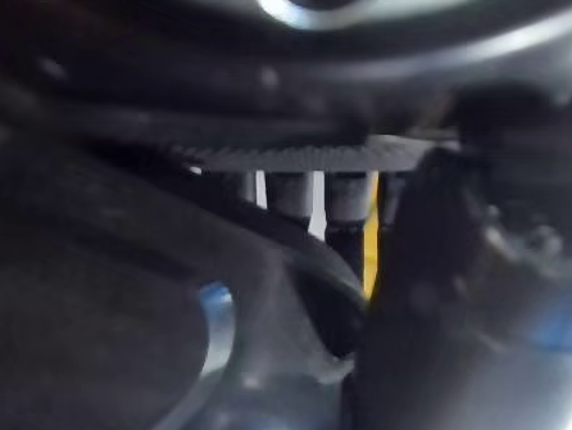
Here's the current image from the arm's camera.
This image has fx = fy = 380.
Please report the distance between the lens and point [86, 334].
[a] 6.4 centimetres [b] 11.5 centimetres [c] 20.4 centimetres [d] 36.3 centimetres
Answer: a
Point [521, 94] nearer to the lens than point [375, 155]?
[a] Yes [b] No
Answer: a
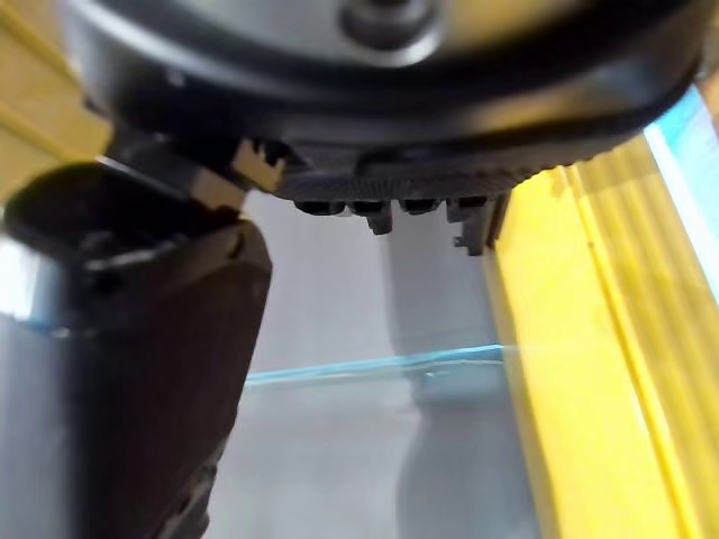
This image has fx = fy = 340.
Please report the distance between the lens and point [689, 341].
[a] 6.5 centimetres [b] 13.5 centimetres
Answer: b
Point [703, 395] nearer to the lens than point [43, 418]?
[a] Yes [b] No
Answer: b
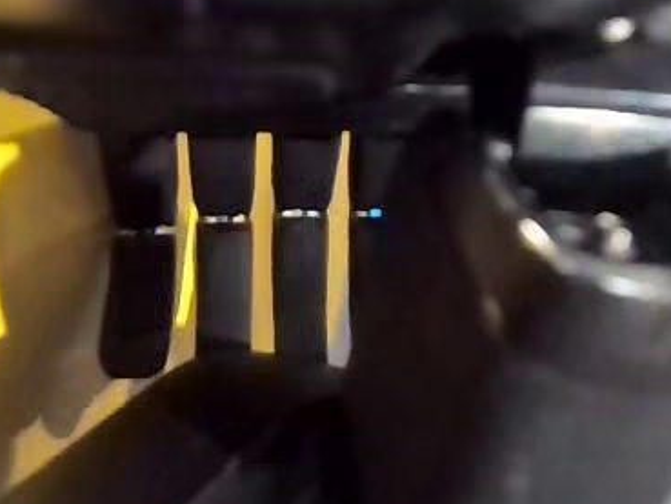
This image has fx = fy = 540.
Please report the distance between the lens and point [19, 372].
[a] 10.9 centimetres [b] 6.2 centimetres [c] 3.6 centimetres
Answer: a
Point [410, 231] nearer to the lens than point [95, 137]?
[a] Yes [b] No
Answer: a
